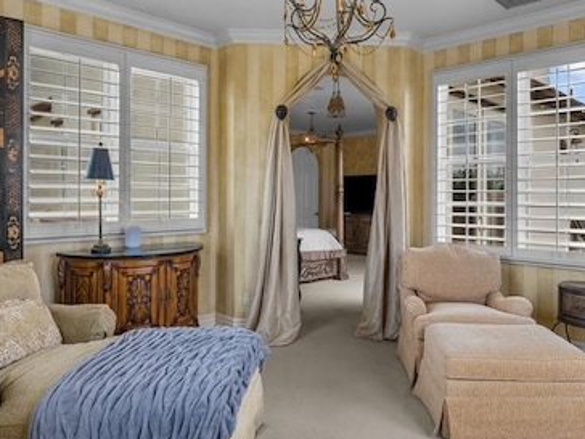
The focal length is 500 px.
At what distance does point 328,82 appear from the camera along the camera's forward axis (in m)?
6.84

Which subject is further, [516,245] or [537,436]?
[516,245]

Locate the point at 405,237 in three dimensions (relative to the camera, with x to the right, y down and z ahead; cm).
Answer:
(109, 16, 469)

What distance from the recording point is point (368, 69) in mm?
4762

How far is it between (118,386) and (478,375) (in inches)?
72.8

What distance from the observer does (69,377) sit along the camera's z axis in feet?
7.50

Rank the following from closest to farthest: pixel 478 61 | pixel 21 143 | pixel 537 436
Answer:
pixel 537 436 → pixel 21 143 → pixel 478 61

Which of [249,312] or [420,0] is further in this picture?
[249,312]

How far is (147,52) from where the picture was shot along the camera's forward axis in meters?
4.59

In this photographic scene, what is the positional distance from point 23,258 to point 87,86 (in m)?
1.48

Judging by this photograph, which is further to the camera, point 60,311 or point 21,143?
point 21,143

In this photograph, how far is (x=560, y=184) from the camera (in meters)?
3.99

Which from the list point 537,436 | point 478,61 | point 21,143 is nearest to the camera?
point 537,436

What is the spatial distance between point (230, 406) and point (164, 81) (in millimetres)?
3495

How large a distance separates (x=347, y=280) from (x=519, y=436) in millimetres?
5230

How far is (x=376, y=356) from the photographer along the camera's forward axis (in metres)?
4.27

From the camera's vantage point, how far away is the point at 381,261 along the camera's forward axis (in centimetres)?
470

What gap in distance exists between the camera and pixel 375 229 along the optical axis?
4.74m

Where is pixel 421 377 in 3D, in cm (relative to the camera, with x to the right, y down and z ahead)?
(87, 105, 334)

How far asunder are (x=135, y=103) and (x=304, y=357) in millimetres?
2688

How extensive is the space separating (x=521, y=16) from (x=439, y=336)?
2.90 metres

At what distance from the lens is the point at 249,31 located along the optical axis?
4.70 meters

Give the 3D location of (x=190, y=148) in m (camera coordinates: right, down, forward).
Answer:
(-0.98, -0.70, 4.93)
